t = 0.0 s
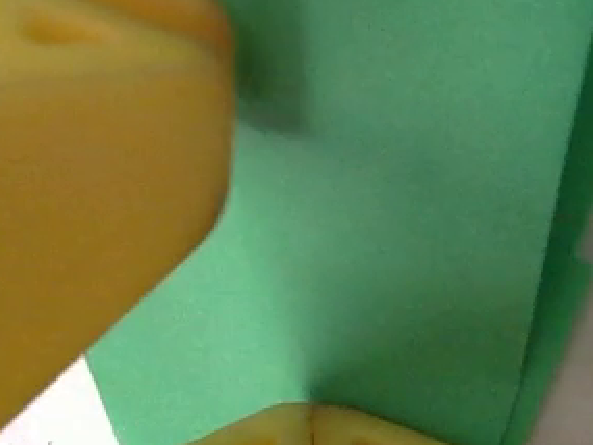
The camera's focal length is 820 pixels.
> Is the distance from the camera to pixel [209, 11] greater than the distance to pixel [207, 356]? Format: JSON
{"value": false}
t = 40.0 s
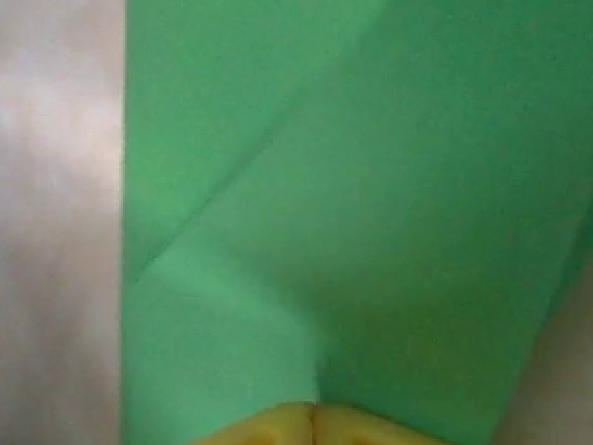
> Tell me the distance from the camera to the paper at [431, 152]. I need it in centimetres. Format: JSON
{"value_cm": 7.7}
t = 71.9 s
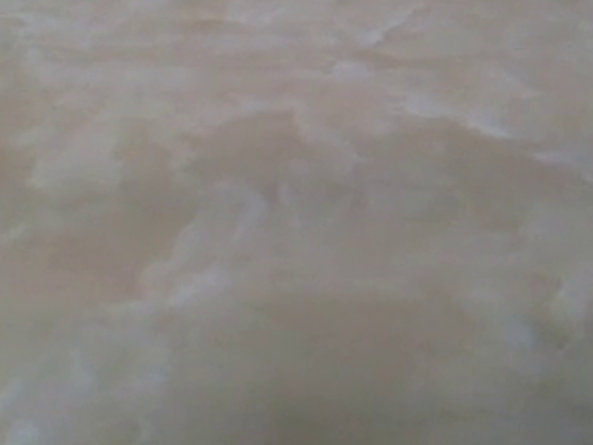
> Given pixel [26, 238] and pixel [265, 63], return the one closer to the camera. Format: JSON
{"value": "pixel [26, 238]"}
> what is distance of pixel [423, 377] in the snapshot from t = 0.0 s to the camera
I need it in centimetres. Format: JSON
{"value_cm": 8.5}
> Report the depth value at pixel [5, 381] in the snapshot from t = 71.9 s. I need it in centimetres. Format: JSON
{"value_cm": 20.0}
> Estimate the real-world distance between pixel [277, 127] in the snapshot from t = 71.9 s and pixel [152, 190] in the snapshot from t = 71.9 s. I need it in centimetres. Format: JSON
{"value_cm": 4.3}
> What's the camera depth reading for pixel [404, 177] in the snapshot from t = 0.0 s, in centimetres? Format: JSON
{"value_cm": 7.8}
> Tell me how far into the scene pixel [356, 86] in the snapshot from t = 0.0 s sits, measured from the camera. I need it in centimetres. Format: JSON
{"value_cm": 7.7}
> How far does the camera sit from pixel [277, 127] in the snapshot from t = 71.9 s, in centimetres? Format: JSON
{"value_cm": 25.1}
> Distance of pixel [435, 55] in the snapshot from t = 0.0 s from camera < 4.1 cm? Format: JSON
{"value": false}
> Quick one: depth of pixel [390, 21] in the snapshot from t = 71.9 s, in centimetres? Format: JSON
{"value_cm": 28.2}
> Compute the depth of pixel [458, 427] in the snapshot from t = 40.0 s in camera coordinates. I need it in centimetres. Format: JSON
{"value_cm": 8.4}
